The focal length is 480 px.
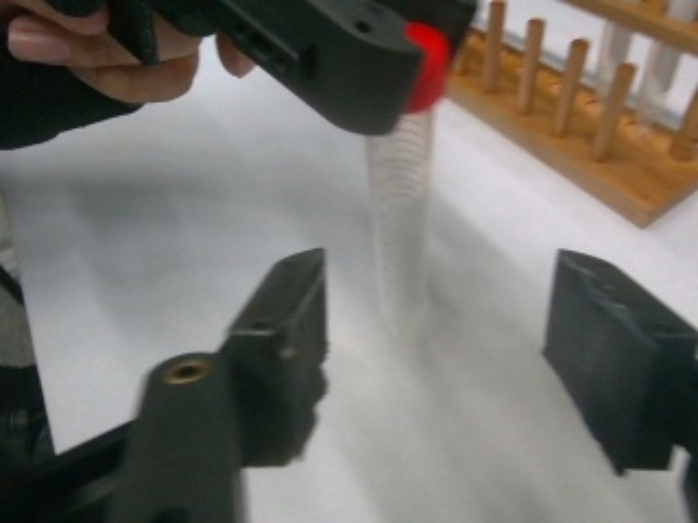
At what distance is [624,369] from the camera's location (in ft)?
0.23

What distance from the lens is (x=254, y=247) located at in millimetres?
272

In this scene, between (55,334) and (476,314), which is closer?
(476,314)

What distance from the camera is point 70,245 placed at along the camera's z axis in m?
0.29

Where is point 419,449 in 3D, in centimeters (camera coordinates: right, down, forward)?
(2.9, 7.6, 19.0)

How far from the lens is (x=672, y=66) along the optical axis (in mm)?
230

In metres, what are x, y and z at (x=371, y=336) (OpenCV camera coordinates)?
(0.011, 0.036, 0.226)

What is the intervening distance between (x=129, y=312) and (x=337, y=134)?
17.2cm

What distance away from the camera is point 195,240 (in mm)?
281

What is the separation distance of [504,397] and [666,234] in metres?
0.13

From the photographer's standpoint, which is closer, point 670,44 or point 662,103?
point 670,44

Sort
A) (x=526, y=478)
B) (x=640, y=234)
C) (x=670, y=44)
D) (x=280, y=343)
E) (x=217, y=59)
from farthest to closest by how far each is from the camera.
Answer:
(x=217, y=59), (x=640, y=234), (x=670, y=44), (x=526, y=478), (x=280, y=343)

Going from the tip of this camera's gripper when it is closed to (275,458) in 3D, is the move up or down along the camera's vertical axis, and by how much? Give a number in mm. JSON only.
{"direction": "down", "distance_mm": 27}

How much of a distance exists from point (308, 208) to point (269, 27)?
7.67 inches

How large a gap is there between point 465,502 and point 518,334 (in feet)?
0.26

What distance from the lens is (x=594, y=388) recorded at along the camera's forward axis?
81 millimetres

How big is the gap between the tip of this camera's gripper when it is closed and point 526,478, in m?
0.11

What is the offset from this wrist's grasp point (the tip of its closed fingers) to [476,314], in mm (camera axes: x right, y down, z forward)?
(43, 20, 114)

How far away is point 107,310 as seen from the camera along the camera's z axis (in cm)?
25.6

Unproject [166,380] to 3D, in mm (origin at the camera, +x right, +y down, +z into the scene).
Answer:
(-26, 17, 71)

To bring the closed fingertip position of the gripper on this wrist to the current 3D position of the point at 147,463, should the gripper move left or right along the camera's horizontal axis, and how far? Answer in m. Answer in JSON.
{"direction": "left", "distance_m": 0.042}

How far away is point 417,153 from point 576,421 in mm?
139

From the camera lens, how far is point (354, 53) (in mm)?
86

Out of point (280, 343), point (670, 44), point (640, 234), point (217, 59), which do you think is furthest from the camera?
point (217, 59)

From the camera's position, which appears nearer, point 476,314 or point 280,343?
point 280,343

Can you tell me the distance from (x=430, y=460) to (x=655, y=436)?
0.13 metres

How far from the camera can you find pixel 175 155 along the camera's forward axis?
33.5 centimetres
